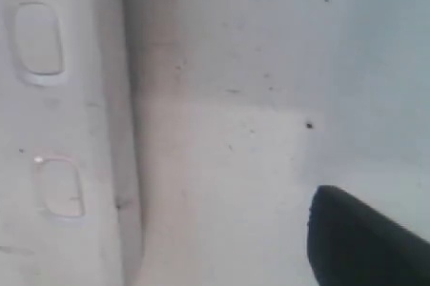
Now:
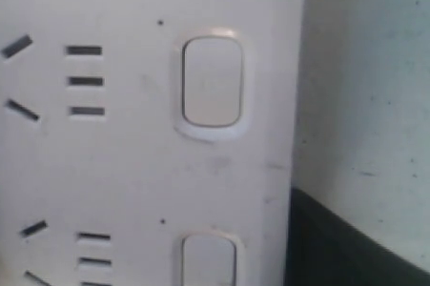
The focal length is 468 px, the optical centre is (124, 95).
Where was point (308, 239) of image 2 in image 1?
on the gripper
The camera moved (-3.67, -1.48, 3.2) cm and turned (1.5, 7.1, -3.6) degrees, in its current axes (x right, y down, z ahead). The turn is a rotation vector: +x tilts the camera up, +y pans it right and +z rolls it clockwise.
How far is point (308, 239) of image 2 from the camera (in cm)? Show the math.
In image 1: it moves with the camera, so can't triangulate
Depth by eye ≈ 10.1 cm
